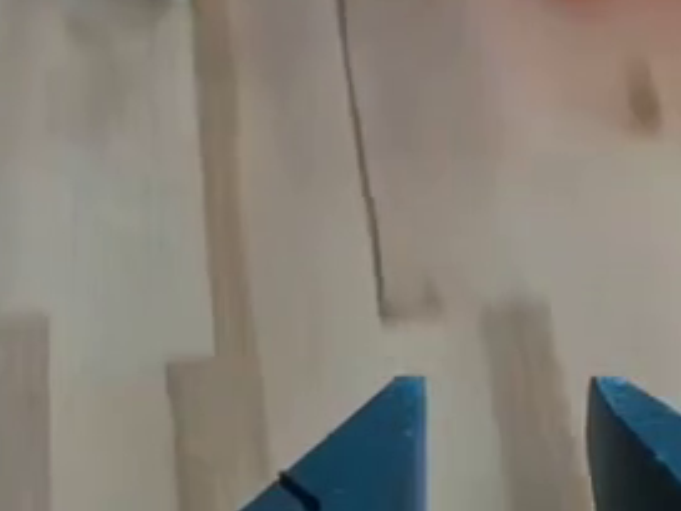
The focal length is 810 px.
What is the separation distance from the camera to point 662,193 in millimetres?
213

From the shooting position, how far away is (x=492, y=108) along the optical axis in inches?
9.06

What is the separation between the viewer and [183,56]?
0.823ft

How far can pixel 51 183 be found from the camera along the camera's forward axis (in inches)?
9.51

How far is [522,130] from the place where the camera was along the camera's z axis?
0.742 ft

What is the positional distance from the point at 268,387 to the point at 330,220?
0.05 m

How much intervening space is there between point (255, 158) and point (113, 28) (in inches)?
2.54

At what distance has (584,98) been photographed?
227 millimetres

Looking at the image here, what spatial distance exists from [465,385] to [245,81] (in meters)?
0.11

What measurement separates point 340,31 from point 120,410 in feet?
0.41

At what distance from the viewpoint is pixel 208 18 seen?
0.25m

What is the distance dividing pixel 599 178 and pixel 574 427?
69 mm

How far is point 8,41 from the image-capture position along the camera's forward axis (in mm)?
261

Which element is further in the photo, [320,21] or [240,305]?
[320,21]

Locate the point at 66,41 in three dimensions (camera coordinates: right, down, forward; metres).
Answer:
(-0.081, -0.064, 0.258)

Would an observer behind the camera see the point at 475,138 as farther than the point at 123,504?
Yes

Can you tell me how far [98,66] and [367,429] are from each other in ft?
0.64

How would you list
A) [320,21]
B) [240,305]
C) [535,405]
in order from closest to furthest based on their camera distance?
[535,405] < [240,305] < [320,21]

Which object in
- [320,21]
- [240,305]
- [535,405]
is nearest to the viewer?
[535,405]

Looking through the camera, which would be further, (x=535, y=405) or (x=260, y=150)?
(x=260, y=150)

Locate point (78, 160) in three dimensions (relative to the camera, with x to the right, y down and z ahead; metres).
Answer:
(-0.073, -0.027, 0.243)

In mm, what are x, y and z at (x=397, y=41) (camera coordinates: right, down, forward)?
(18, -63, 242)

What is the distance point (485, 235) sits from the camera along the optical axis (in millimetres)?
217
